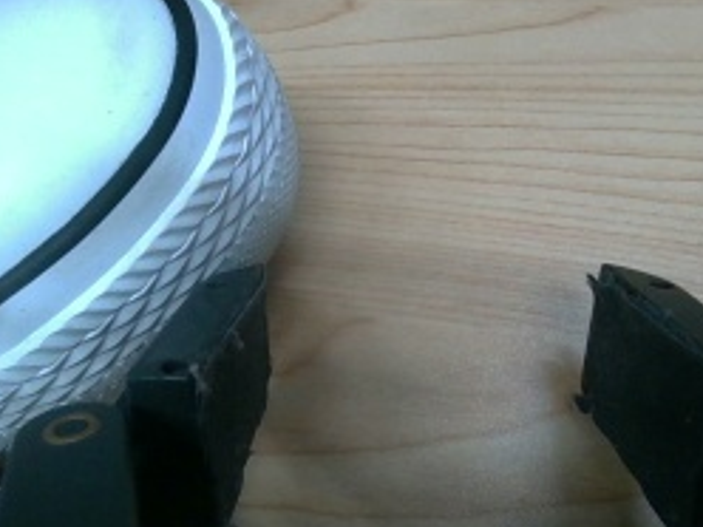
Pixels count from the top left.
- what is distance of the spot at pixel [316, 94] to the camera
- The z-distance from the camera to the spot at pixel [316, 94] is 15.2 centimetres.
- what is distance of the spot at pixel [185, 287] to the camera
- The z-distance from the camera to the spot at pixel [185, 287] is 9.0 centimetres.
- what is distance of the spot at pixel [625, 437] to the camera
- The z-distance from the camera to the spot at pixel [625, 437] is 8.3 centimetres.
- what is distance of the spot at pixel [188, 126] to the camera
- The z-distance from the camera to the spot at pixel [188, 126] is 8.9 centimetres.
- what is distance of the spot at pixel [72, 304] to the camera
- The z-distance from the camera to the spot at pixel [72, 304] is 8.5 centimetres.
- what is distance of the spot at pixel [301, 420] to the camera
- The z-distance from the camera to the spot at pixel [301, 420] is 10.8 centimetres.
